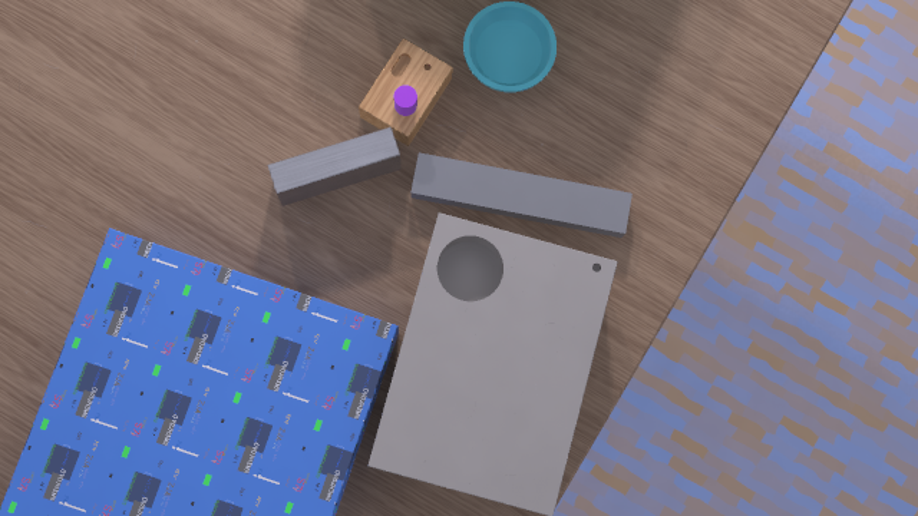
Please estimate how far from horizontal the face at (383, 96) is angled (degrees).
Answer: 0°
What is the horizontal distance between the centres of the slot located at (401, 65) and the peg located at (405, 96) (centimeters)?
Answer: 3 cm
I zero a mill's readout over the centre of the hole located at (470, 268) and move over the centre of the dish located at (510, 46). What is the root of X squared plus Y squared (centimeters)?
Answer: 18 cm
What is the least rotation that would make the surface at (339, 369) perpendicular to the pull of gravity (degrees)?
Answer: 0°
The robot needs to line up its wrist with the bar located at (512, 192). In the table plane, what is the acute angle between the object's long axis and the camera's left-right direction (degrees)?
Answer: 11°
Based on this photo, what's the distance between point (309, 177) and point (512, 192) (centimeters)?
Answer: 15 cm
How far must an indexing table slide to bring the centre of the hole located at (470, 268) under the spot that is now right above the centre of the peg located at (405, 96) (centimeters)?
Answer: 14 cm
